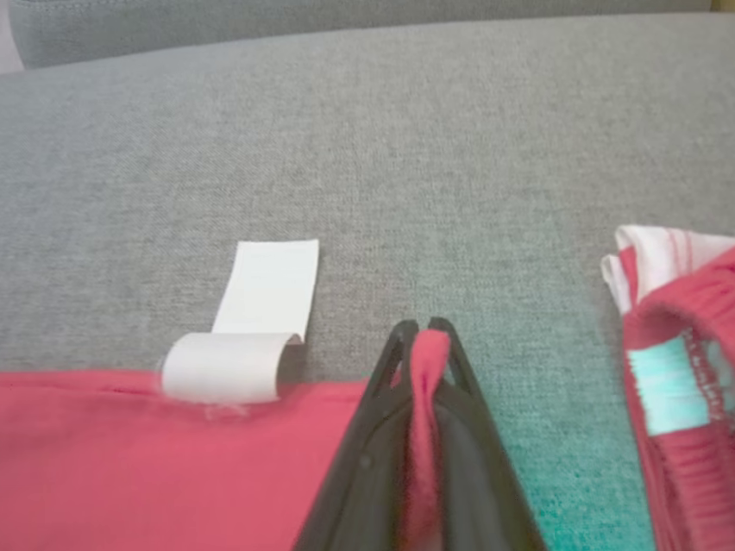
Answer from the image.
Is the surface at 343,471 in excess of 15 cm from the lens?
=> no
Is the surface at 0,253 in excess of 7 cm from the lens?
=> yes
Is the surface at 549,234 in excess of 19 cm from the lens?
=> no
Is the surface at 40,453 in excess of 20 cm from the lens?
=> no
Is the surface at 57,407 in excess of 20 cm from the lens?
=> no
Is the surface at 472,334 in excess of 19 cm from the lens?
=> no
